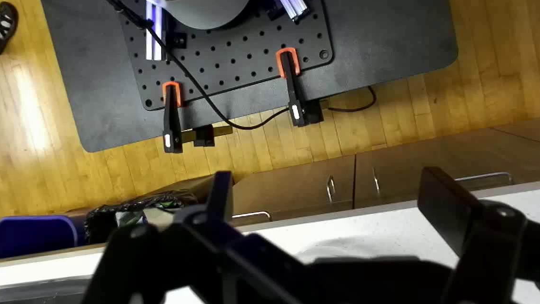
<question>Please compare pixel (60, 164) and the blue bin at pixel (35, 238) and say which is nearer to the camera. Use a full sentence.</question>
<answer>Weighing pixel (60, 164) against the blue bin at pixel (35, 238) for camera distance, the nearer is the blue bin at pixel (35, 238).</answer>
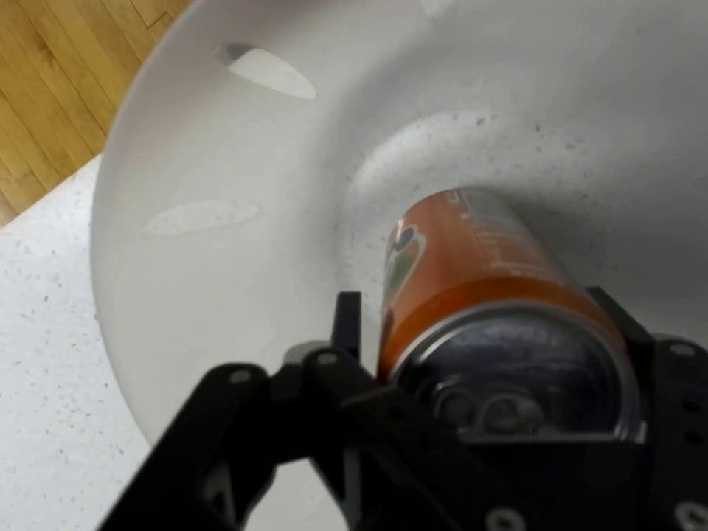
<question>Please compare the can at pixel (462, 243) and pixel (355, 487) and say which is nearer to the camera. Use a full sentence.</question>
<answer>Weighing the can at pixel (462, 243) against pixel (355, 487) for camera distance, the nearer is pixel (355, 487).</answer>
